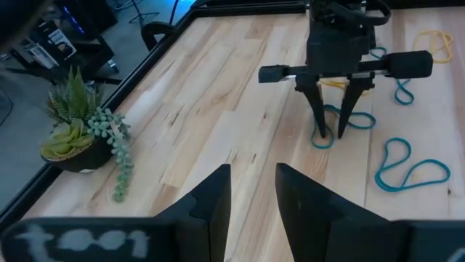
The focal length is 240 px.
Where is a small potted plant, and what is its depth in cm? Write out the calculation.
Pixel: (83, 143)
Edge pixels: (62, 168), (118, 114)
Size in the image = sqrt((118 - 62)^2 + (168 - 114)^2) = 78 px
Actual size: about 11.0 cm
Depth = focal length * actual size / size in the image = 240 * 11.0 / 78 = 33.8 cm
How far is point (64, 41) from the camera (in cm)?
214.2
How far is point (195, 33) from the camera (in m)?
0.598
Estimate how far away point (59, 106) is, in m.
0.329
